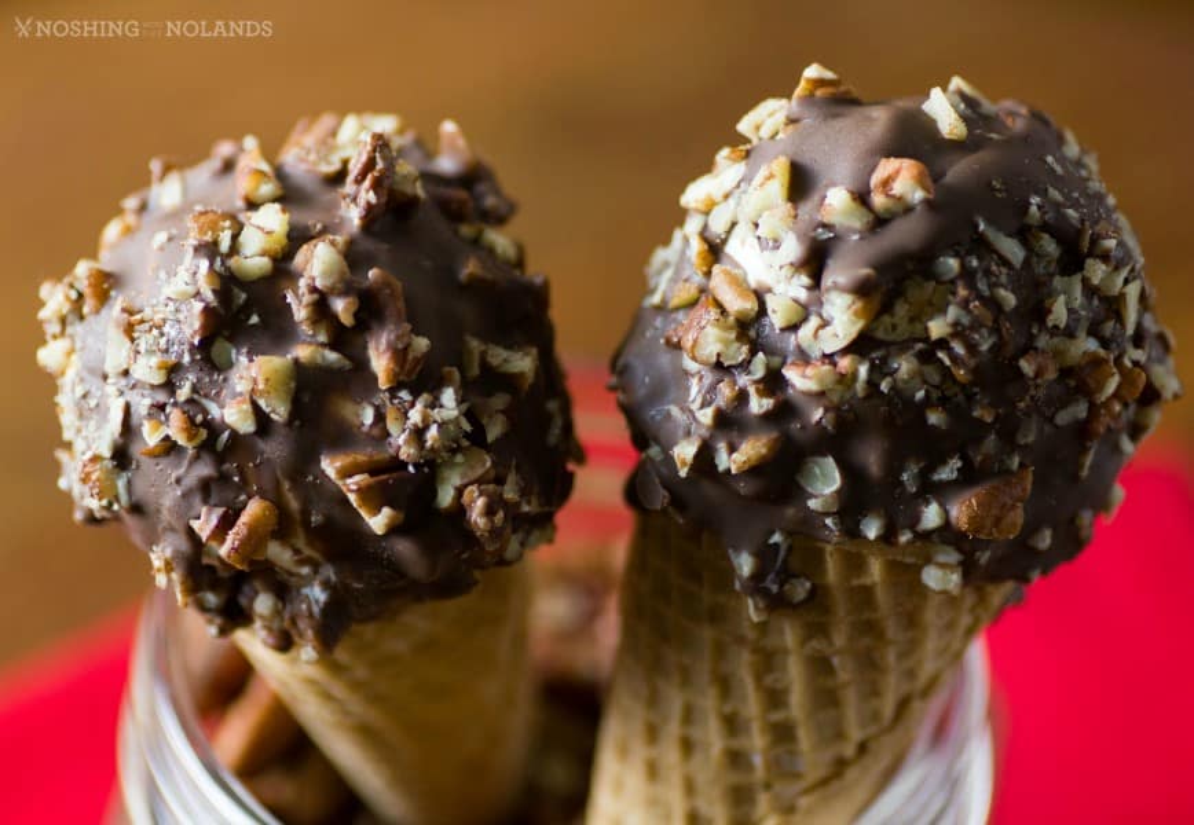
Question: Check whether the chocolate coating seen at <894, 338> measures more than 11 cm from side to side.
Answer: no

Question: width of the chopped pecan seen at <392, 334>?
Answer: 0.7 cm

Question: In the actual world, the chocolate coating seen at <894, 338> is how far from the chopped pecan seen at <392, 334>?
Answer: 5.7 cm

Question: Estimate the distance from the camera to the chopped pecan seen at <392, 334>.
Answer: 23.2 cm

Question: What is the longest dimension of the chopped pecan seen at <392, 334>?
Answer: 1.3 cm

